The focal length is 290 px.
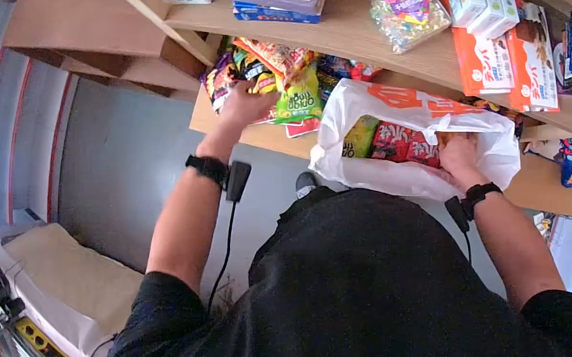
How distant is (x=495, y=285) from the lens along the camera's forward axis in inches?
16.96

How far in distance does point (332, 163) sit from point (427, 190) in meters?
0.191

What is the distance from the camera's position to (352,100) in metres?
0.492

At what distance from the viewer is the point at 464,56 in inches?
15.94

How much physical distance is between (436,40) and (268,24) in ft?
0.998

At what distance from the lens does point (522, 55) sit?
356 mm

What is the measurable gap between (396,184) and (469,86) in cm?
23.2

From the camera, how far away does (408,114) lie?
20.71 inches

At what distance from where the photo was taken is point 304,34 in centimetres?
46.3

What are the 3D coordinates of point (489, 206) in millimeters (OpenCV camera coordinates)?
(338, 56, 406)

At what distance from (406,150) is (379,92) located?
0.181 metres

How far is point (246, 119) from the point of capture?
0.519 metres

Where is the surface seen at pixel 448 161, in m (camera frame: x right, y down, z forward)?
(0.322, -0.030, 0.519)

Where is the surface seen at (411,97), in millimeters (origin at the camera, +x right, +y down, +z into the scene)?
(264, -174, 565)

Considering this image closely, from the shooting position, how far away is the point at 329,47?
1.512 ft

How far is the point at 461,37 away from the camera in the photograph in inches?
15.89
